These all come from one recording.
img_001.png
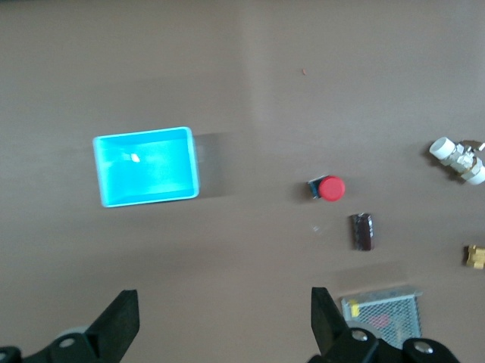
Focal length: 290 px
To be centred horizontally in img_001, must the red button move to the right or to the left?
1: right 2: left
2
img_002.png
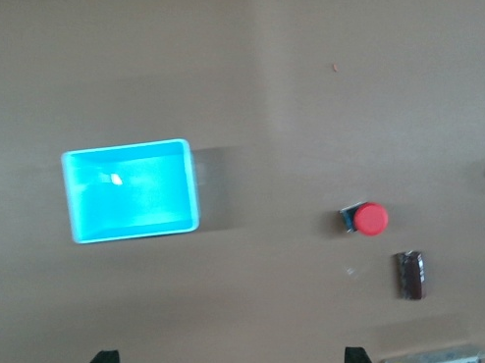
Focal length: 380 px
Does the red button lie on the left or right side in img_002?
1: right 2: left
1
